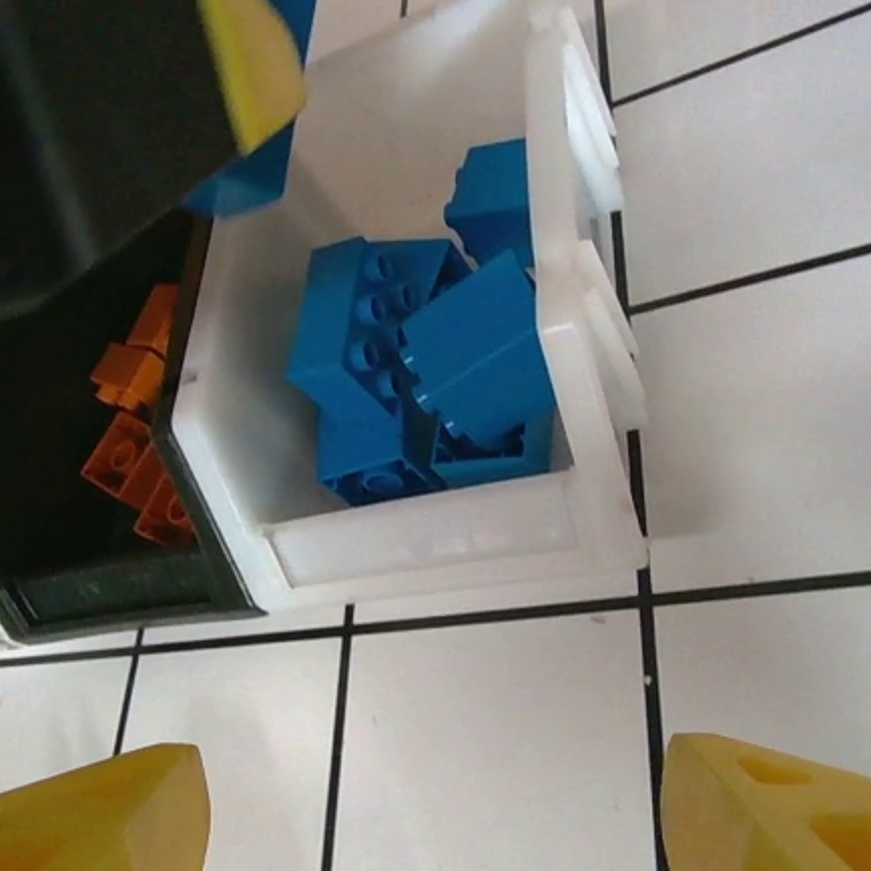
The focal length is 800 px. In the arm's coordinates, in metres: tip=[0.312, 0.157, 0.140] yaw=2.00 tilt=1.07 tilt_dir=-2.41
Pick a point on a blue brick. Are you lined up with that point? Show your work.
Blue brick: at (468, 346)
Going straight down, the gripper lands at: (686, 866)
Error right in the picture: about -0.020 m
Error up in the picture: about 0.125 m
Picture right, in the arm's axes = (cos(yaw), sin(yaw)) = (cos(2.00), sin(2.00)) = (-0.416, 0.909)
Picture up, in the arm's axes = (-sin(yaw), cos(yaw)) = (-0.909, -0.416)
Move = error right * picture right + error up * picture up = -0.020 * (-0.416, 0.909) + 0.125 * (-0.909, -0.416) = (-0.105, -0.070) m
Goal = tip + move = (0.312, 0.157) + (-0.105, -0.070) = (0.207, 0.087) m
Length of the move = sqrt((-0.105)^2 + (-0.070)^2) = 0.126 m
Lined up (within 0.02 m)? 0.126 >= 0.02, so no
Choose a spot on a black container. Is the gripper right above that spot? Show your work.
Black container: at (49, 546)
Going straight down, the gripper lands at: (686, 866)
Error right in the picture: about -0.216 m
Error up in the picture: about 0.124 m
Picture right, in the arm's axes = (cos(yaw), sin(yaw)) = (cos(2.00), sin(2.00)) = (-0.416, 0.909)
Picture up, in the arm's axes = (-sin(yaw), cos(yaw)) = (-0.909, -0.416)
Move = error right * picture right + error up * picture up = -0.216 * (-0.416, 0.909) + 0.124 * (-0.909, -0.416) = (-0.023, -0.248) m
Goal = tip + move = (0.312, 0.157) + (-0.023, -0.248) = (0.289, -0.091) m
Length of the move = sqrt((-0.023)^2 + (-0.248)^2) = 0.249 m
Lined up (within 0.02 m)? 0.249 >= 0.02, so no
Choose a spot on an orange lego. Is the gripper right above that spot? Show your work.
Orange lego: at (153, 330)
Going straight down, the gripper lands at: (686, 866)
Error right in the picture: about -0.172 m
Error up in the picture: about 0.213 m
Picture right, in the arm's axes = (cos(yaw), sin(yaw)) = (cos(2.00), sin(2.00)) = (-0.416, 0.909)
Picture up, in the arm's axes = (-sin(yaw), cos(yaw)) = (-0.909, -0.416)
Move = error right * picture right + error up * picture up = -0.172 * (-0.416, 0.909) + 0.213 * (-0.909, -0.416) = (-0.122, -0.245) m
Goal = tip + move = (0.312, 0.157) + (-0.122, -0.245) = (0.190, -0.088) m
Length of the move = sqrt((-0.122)^2 + (-0.245)^2) = 0.274 m
Lined up (within 0.02 m)? 0.274 >= 0.02, so no
